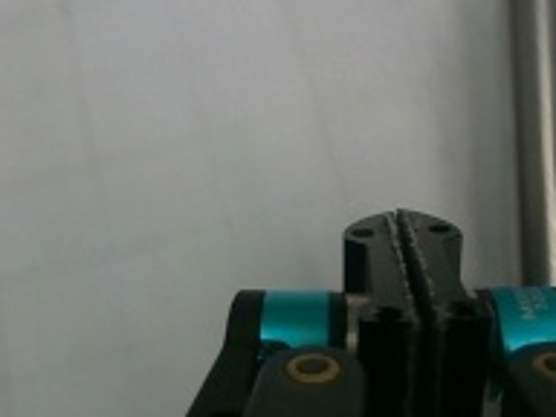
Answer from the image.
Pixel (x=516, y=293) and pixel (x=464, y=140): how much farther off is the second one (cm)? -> 5.0
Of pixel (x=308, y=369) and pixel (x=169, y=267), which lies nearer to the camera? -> pixel (x=308, y=369)
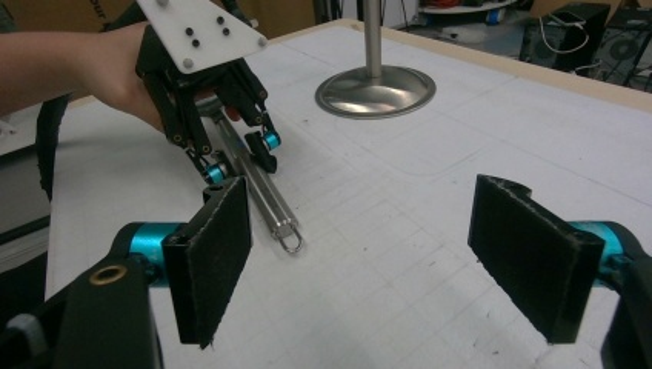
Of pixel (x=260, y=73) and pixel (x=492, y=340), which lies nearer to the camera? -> pixel (x=492, y=340)
